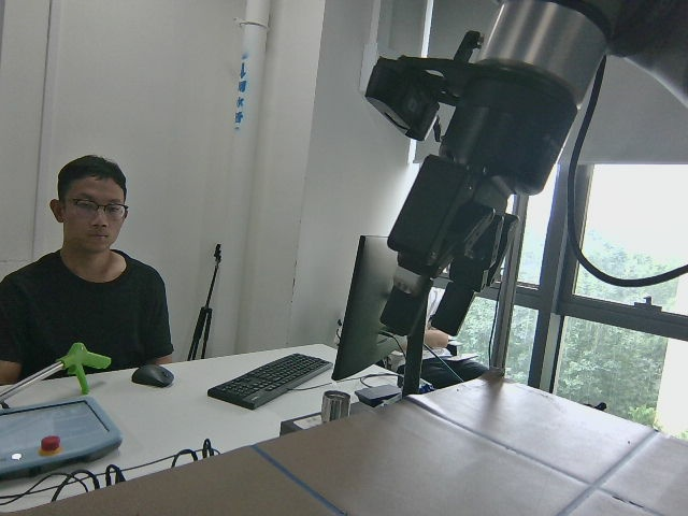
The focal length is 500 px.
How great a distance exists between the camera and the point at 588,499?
2.501 feet

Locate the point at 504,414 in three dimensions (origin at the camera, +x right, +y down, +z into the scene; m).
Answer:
(0.349, 0.335, 1.090)

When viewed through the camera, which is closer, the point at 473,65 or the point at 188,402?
the point at 473,65

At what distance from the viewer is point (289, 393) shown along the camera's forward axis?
1289mm

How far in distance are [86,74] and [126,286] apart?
1.163 m

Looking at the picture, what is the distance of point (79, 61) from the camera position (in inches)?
79.92

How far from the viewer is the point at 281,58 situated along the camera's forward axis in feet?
7.760

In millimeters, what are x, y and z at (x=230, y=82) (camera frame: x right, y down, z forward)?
(-573, -899, 2515)

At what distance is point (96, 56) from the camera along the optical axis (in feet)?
6.794

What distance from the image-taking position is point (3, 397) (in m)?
0.967

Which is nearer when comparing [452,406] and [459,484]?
[459,484]

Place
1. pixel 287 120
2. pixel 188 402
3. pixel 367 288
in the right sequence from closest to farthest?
pixel 367 288 < pixel 188 402 < pixel 287 120

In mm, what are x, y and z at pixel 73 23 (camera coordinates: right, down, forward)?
(-1086, -954, 1995)

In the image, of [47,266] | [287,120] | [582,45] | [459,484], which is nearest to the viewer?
[582,45]

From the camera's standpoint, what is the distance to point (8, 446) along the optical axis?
0.829m

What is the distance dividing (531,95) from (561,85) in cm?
1.9

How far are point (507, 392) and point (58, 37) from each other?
6.857 feet

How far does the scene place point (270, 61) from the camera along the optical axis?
94.87 inches

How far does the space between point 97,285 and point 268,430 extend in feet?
2.095

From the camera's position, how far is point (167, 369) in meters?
1.362

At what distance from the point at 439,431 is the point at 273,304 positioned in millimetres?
1536

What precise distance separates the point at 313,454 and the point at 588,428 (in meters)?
0.629

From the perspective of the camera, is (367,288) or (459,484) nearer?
(459,484)
